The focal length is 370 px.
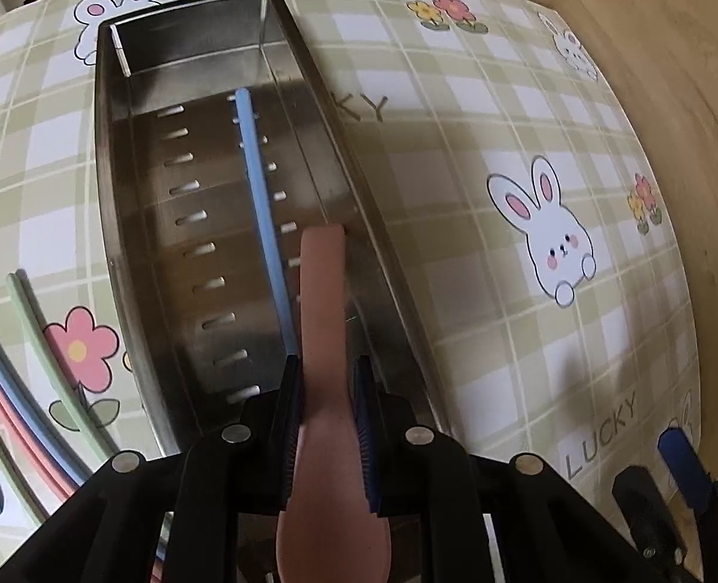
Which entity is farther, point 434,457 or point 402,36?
point 402,36

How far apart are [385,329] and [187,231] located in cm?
9.5

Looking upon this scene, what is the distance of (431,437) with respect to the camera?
8.3cm

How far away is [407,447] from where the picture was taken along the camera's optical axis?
79mm

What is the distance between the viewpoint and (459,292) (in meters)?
0.179

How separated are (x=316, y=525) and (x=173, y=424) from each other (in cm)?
5.6

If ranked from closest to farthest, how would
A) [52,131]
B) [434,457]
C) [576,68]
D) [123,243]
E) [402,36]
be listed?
[434,457] < [123,243] < [52,131] < [402,36] < [576,68]

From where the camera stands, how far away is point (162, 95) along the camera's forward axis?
15.2 centimetres

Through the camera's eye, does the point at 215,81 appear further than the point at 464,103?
No

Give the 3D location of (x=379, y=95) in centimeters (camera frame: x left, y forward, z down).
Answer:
(-1.4, 19.0, -11.4)

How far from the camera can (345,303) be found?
0.497 feet

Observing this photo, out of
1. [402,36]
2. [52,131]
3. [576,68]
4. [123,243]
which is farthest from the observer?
[576,68]

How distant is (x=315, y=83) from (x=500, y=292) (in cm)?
13.9

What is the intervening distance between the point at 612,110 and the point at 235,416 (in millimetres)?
435

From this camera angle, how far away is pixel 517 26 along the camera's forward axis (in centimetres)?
26.4

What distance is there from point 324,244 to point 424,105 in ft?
0.408

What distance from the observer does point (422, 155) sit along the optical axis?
190mm

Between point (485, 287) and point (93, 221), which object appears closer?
point (93, 221)

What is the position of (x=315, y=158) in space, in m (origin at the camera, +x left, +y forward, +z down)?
(0.019, 0.152, -0.059)

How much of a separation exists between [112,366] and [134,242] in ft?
0.186

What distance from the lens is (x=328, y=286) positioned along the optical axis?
0.455 ft

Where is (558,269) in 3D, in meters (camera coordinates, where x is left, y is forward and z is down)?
(-0.127, 0.206, -0.012)

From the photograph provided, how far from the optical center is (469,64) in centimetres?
22.3
